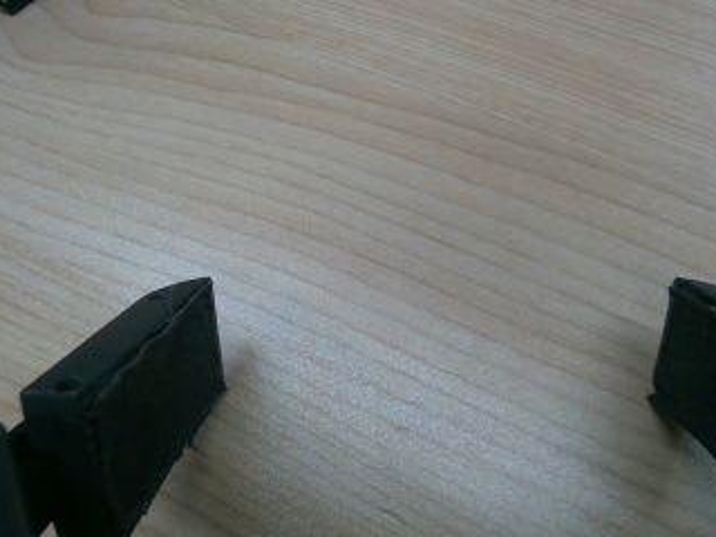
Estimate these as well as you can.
Is pixel 260,260 or pixel 50,25 the nearer one?
pixel 260,260
how far apart pixel 538,79 and pixel 50,25
149 mm
From this vantage point, how far off is pixel 155,195?
123 mm
